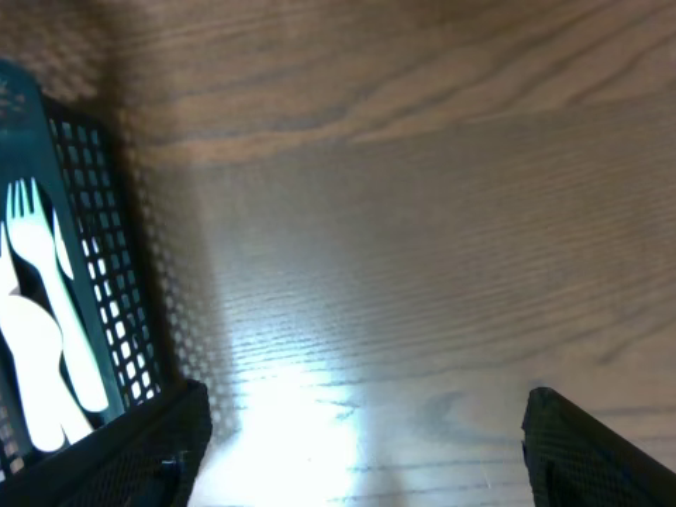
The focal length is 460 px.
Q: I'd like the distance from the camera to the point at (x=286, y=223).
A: About 30.4 centimetres.
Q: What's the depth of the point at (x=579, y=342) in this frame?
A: About 30.8 centimetres.
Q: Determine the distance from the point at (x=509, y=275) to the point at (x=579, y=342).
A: About 7.1 centimetres.
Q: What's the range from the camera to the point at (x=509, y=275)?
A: About 30.3 centimetres.
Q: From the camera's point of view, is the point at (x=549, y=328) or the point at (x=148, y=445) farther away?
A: The point at (x=549, y=328).
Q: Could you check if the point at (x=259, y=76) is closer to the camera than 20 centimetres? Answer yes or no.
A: No.
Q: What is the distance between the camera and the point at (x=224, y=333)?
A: About 31.8 centimetres.
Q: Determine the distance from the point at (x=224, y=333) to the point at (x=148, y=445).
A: About 25.1 centimetres.
